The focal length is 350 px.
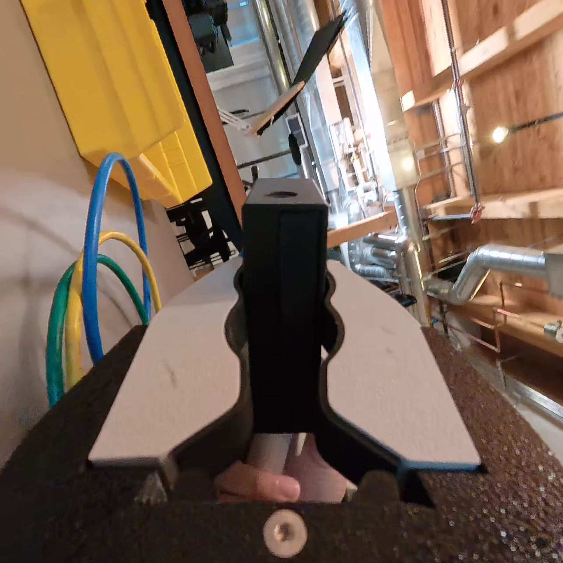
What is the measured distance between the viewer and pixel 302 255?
0.343ft

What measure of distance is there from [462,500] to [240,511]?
35 millimetres

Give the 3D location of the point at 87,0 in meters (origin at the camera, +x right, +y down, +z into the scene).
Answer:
(-0.172, -0.247, 0.324)

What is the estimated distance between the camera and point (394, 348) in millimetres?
85

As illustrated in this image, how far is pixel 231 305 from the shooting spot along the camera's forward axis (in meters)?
0.099

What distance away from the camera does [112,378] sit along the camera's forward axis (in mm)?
77

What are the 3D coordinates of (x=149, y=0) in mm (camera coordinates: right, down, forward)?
(-243, -512, 670)

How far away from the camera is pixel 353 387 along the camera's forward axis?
75 mm

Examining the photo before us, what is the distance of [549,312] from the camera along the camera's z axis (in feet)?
11.129

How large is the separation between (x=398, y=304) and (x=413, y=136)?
4727 mm

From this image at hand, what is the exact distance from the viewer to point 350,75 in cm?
476.3

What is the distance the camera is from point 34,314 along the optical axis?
0.594ft

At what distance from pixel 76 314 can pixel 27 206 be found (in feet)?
0.320

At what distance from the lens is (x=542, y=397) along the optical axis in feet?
9.717

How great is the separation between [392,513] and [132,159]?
1.166 ft

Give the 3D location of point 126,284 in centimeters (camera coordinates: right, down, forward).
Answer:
(-12.6, 0.4, 28.9)
